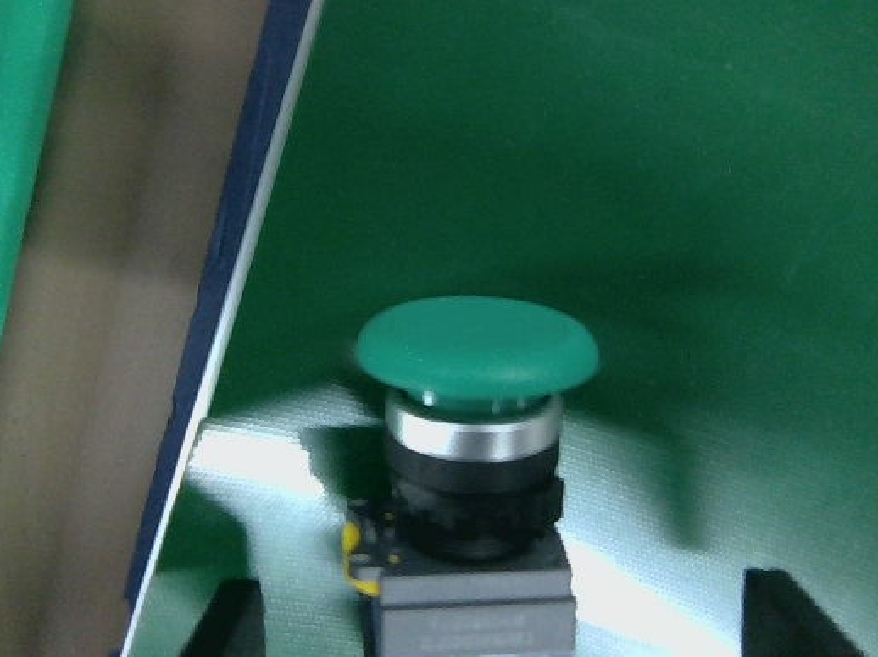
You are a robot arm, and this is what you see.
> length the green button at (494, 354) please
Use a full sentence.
A ruler laid along the green button at (494, 354) would read about 42 millimeters.
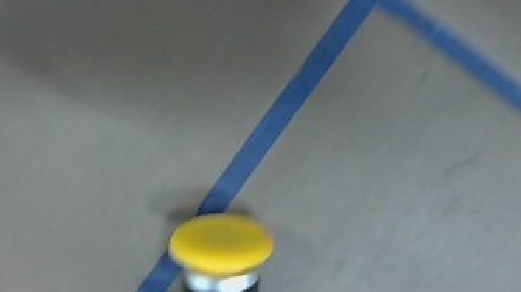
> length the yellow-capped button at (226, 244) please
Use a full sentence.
A ruler laid along the yellow-capped button at (226, 244) would read about 39 millimeters.
